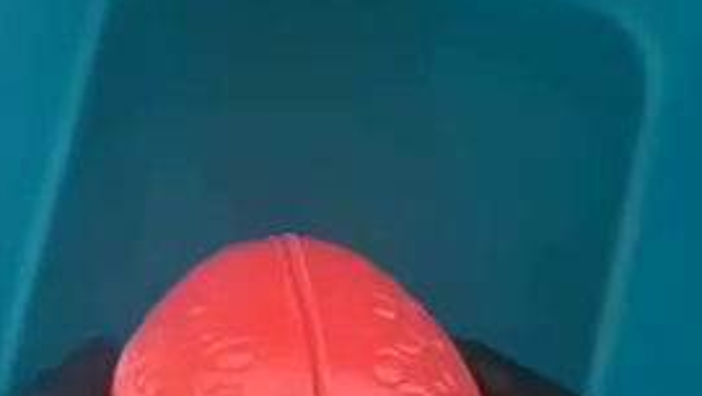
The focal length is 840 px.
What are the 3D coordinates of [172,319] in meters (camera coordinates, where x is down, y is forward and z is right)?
(0.014, 0.092, -0.020)

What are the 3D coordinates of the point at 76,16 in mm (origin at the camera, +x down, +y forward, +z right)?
(-38, 169, -57)

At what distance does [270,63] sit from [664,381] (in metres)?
0.093

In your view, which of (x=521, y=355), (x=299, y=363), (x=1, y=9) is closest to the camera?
(x=299, y=363)

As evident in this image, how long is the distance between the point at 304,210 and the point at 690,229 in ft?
0.222

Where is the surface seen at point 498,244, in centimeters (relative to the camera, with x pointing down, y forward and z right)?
(0.9, 17.2, 2.7)

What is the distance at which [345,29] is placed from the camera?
0.578 ft

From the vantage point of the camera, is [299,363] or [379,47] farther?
[379,47]

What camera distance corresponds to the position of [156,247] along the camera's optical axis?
0.553 feet

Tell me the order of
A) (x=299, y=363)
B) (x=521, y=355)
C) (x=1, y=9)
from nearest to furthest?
(x=299, y=363) < (x=1, y=9) < (x=521, y=355)

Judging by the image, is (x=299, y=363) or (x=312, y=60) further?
(x=312, y=60)

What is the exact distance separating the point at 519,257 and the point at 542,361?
0.020 meters

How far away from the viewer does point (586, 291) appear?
0.171m

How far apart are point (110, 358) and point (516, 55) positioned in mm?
113

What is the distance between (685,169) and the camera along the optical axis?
0.164 metres

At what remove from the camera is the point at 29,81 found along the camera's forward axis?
0.154 meters

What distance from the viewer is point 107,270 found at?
16.7cm

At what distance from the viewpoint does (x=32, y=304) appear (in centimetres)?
16.5

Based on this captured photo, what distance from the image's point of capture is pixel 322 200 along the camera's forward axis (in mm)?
171

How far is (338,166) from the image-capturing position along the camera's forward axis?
0.173 meters

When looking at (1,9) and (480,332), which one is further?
(480,332)

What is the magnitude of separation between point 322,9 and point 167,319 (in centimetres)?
10.0
